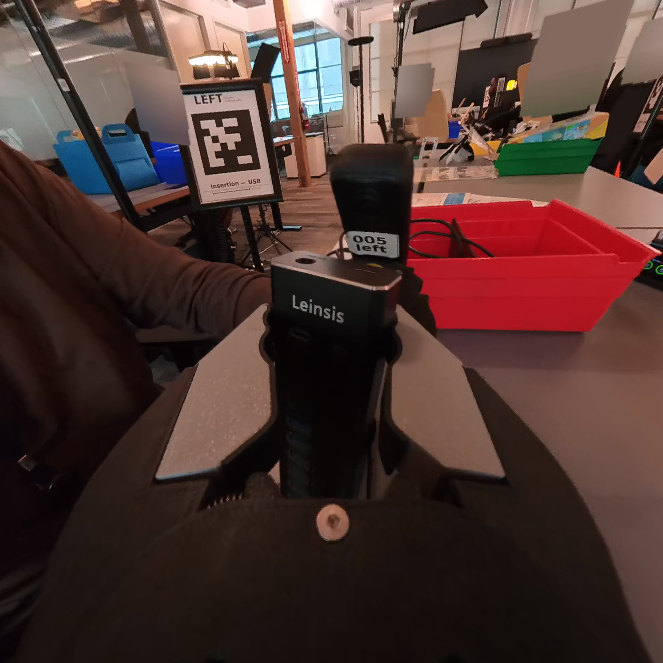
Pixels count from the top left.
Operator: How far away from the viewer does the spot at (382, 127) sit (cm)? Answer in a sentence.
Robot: The camera is 264.0 centimeters from the spot at (382, 127).
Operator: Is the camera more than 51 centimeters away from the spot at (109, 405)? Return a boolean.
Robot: false
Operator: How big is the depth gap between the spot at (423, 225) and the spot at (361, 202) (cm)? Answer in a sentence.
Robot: Depth difference is 30.0 centimeters.
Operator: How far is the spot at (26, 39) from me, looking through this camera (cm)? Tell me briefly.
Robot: Around 294.7 centimeters.
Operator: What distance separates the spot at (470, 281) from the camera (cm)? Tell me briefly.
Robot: About 30.5 centimeters.
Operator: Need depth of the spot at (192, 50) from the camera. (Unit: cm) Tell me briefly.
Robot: Close to 410.0 centimeters.
